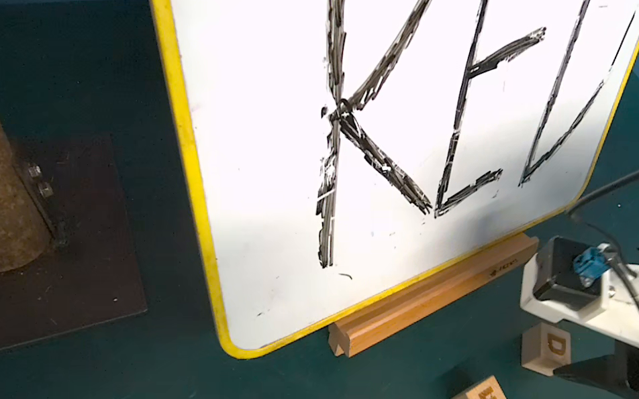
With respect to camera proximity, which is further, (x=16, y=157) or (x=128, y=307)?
(x=128, y=307)

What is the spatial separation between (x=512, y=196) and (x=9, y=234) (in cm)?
32.4

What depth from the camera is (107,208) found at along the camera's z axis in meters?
0.352

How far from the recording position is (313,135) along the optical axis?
0.713 feet

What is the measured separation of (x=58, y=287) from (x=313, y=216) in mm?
182

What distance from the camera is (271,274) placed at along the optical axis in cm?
24.6

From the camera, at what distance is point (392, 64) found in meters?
0.218

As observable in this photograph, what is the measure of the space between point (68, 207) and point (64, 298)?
0.061 m

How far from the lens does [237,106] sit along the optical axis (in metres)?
0.193

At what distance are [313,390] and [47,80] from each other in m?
0.302

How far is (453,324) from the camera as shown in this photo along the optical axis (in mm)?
361

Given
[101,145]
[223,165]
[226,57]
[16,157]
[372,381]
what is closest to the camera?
[226,57]

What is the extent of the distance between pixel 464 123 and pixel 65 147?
0.286 metres

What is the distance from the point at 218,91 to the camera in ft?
0.611

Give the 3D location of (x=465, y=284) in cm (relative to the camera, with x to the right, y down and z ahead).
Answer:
(11.2, 6.1, 32.6)

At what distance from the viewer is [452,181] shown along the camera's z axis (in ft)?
0.932

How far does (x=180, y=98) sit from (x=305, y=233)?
93 mm

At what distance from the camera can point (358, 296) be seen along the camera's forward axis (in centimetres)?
29.2

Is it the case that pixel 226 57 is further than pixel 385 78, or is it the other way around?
pixel 385 78

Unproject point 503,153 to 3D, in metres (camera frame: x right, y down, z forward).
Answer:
(0.129, -0.029, 0.297)

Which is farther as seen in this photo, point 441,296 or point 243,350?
point 441,296

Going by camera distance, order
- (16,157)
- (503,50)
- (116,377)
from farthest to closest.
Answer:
(116,377), (16,157), (503,50)

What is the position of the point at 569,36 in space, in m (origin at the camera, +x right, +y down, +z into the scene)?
(0.163, -0.099, 0.272)
